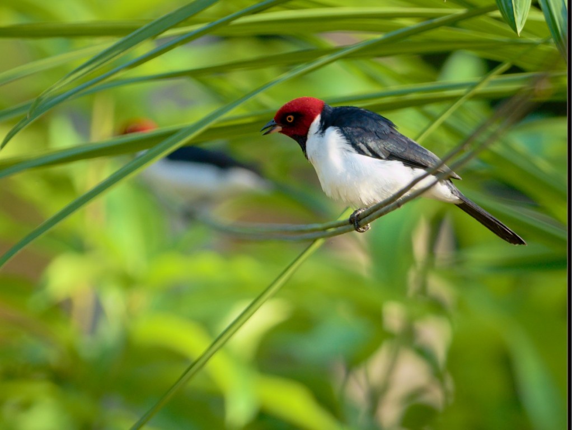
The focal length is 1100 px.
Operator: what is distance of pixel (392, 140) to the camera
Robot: 606 mm.
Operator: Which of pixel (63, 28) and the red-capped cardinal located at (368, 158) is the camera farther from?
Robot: Pixel (63, 28).
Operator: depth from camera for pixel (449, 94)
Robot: 803 mm.
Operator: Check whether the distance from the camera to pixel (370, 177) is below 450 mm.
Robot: No.
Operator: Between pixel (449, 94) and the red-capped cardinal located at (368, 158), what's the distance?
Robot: 207 mm.
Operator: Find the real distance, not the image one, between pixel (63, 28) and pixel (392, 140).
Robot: 342 mm.
